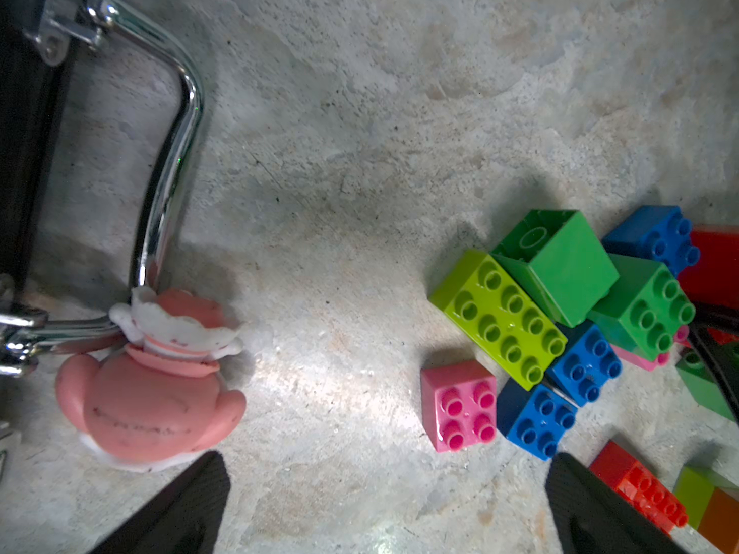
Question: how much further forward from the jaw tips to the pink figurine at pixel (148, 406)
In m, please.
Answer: 0.017 m

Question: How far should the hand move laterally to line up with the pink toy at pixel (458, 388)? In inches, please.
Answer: 1.3 in to the right

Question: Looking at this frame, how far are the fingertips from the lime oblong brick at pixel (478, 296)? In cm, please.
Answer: 7.8 cm

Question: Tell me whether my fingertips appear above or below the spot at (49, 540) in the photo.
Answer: above

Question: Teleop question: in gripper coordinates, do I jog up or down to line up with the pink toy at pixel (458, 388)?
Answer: down

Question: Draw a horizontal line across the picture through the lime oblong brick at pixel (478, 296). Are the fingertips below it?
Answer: yes

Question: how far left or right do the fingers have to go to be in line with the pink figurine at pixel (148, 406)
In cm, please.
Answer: 7.7 cm to the left

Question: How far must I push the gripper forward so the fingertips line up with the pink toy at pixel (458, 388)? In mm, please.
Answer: 54 mm

